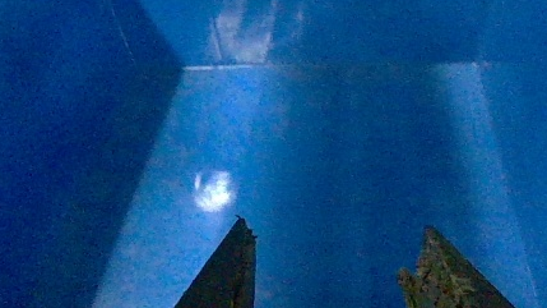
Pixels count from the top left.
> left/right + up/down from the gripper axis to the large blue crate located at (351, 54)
Right 4.4 cm and down 10.5 cm
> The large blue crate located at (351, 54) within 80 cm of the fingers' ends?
Yes
